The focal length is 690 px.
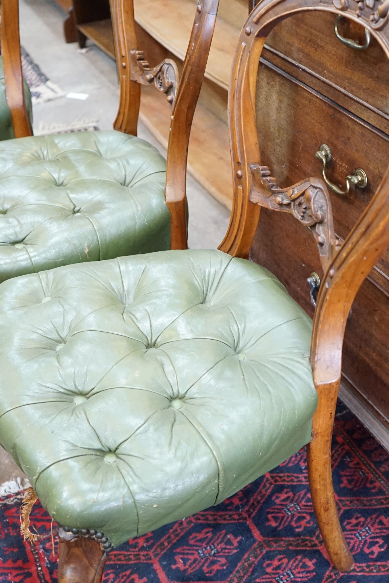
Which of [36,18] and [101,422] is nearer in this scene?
[101,422]

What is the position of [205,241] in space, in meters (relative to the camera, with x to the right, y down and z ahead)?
(0.03, -0.15, 2.14)

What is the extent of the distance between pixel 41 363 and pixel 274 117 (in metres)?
0.67

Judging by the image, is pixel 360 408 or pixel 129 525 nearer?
pixel 129 525

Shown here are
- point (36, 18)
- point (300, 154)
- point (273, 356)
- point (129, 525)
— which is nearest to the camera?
point (129, 525)

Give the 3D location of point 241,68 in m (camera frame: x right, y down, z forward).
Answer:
(0.08, -0.36, 1.12)

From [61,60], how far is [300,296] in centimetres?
222

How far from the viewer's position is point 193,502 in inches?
36.6

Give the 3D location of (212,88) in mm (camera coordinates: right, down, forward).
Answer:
(63, -718, 2481)

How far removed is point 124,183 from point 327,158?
1.59ft

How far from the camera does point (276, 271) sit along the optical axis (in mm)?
1575

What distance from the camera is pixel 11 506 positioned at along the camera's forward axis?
1444 millimetres

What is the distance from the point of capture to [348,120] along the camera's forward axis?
1147 millimetres

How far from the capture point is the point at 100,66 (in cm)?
318

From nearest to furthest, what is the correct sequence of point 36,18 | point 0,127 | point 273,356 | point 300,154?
point 273,356 < point 300,154 < point 0,127 < point 36,18

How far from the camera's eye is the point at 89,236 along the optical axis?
1.35 meters

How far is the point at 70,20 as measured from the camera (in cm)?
331

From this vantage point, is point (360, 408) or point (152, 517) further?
point (360, 408)

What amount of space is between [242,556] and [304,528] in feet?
0.46

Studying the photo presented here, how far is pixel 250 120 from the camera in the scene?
1.14 metres

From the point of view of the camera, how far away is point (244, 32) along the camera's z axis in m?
1.11

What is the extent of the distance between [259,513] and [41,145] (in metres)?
0.94

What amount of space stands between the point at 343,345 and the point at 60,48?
8.29 ft
